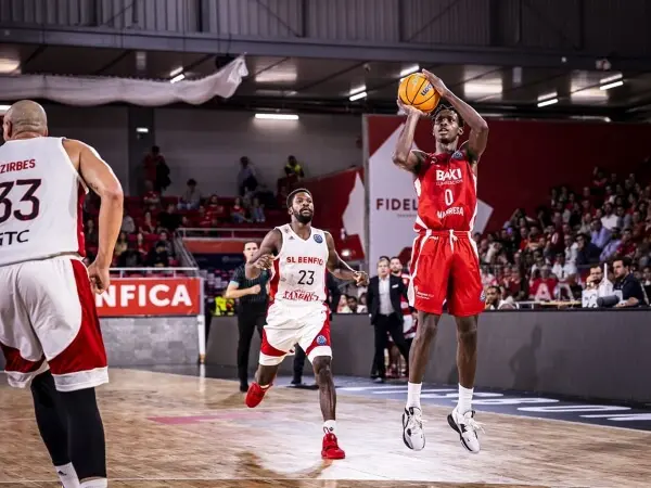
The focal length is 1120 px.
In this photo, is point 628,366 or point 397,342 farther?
point 397,342

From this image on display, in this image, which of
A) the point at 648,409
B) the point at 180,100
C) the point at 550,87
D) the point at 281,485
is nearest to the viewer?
the point at 281,485

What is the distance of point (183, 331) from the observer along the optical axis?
24.9m

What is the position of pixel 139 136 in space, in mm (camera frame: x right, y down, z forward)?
(-5850, -3394, 35281)

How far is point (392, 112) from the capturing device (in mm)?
33938

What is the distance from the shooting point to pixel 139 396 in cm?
1452

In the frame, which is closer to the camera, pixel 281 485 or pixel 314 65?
pixel 281 485

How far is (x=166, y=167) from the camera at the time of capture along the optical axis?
113 ft

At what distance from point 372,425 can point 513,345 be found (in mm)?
4792

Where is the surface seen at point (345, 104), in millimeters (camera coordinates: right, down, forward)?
(609, -4228, 34031)

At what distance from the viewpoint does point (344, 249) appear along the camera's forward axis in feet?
98.0

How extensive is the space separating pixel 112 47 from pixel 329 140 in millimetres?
14206

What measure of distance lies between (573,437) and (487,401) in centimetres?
384

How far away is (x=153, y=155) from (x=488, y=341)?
21.2 metres

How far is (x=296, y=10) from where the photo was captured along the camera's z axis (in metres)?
25.5

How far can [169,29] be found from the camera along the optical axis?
24.6 meters

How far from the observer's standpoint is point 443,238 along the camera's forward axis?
777 centimetres

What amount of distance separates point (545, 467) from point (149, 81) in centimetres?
1774

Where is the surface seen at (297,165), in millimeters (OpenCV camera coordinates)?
(-896, -2547, 36344)

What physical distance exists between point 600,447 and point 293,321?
2662 mm

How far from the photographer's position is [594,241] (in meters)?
22.3

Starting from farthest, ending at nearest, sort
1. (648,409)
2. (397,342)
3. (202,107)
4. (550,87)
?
(202,107), (550,87), (397,342), (648,409)
